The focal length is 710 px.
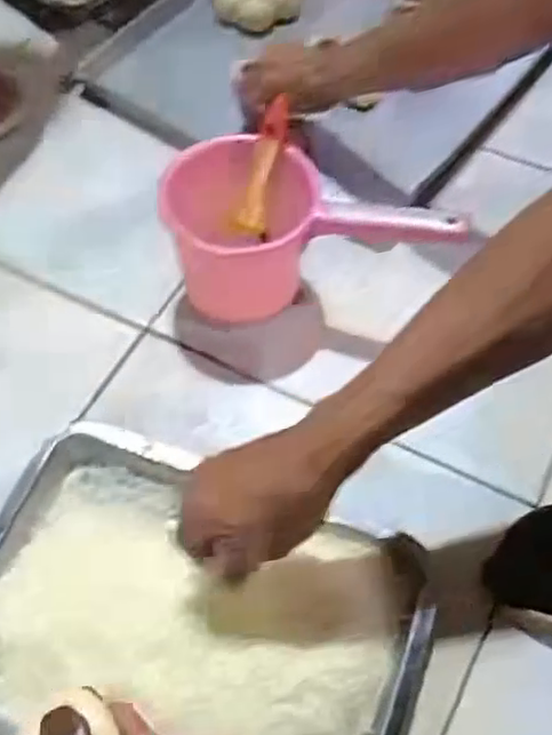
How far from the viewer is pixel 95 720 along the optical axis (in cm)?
34.3

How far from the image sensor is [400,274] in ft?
2.465

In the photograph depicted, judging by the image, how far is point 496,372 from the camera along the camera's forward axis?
430 millimetres

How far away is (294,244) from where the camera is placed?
0.613 m

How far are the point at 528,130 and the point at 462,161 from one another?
77mm

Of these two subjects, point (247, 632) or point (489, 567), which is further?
point (489, 567)

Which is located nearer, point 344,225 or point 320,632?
point 320,632

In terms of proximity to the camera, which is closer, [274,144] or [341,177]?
[274,144]

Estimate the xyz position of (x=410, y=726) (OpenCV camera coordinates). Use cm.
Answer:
(9.8, 26.0, 49.6)

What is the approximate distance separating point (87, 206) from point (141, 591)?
0.446 metres

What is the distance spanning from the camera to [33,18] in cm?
98.2

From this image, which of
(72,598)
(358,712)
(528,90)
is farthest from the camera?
(528,90)

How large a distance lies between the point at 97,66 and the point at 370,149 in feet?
1.286

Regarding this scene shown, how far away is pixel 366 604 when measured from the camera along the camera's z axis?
1.694ft

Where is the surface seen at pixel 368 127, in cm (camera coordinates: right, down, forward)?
(10.4, -27.1, 85.3)

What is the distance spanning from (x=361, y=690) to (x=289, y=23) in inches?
34.04

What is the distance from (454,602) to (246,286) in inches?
12.58

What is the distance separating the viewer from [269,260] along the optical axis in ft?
2.030

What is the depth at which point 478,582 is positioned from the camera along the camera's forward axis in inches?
21.62

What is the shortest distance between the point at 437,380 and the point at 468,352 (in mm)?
23

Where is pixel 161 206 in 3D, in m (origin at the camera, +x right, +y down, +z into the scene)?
(-0.104, -0.144, 0.660)

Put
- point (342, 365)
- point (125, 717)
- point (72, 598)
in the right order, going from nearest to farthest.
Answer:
point (125, 717)
point (72, 598)
point (342, 365)

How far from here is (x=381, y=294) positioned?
754mm
